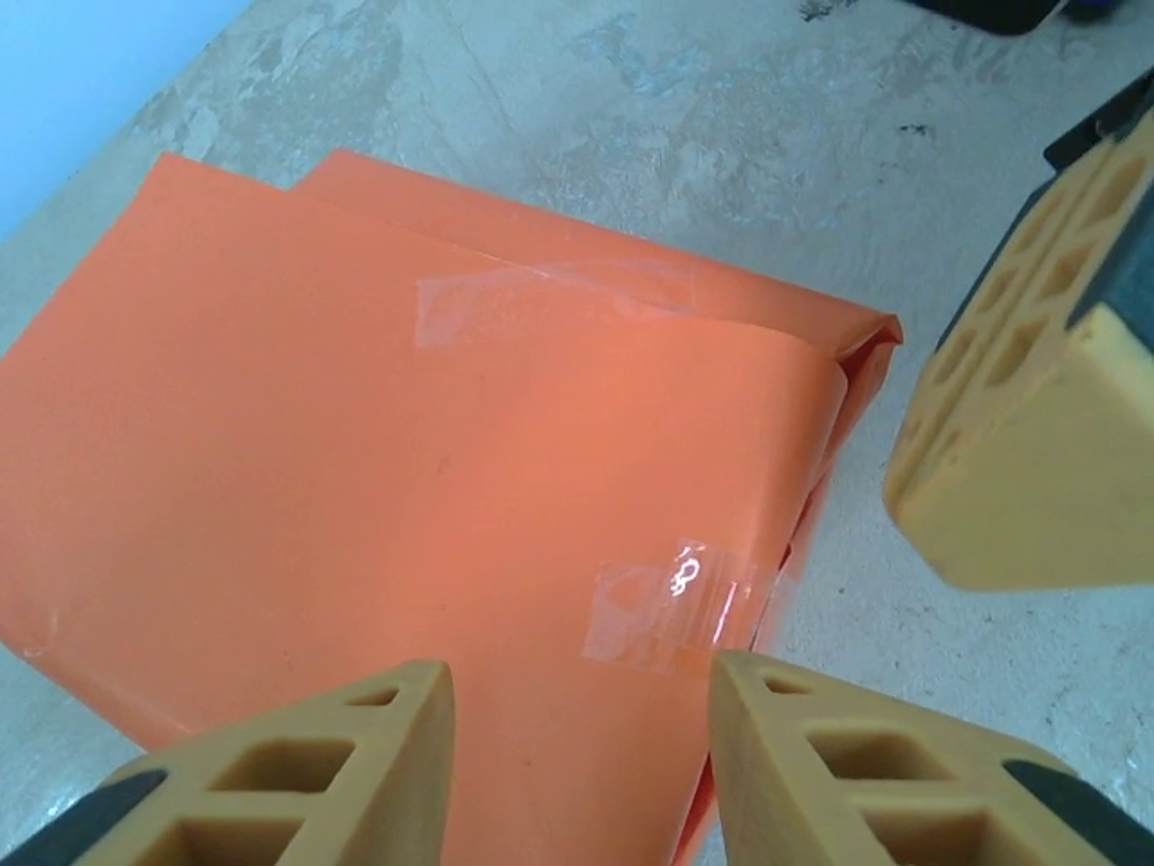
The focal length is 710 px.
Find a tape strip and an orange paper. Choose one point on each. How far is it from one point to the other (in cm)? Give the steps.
Tape strip: pixel (659, 617), depth ≈ 12.9 cm
Orange paper: pixel (327, 437), depth ≈ 16.1 cm
Gap in the image plane ≈ 7.9 cm
Depth gap = 16.1 − 12.9 = 3.2 cm
Straight-line distance = √(gap in the image plane² + depth gap²) = √(7.9² + 3.2²) = 8.5 cm
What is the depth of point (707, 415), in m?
0.14
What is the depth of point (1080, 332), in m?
0.08
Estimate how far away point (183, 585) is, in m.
0.15
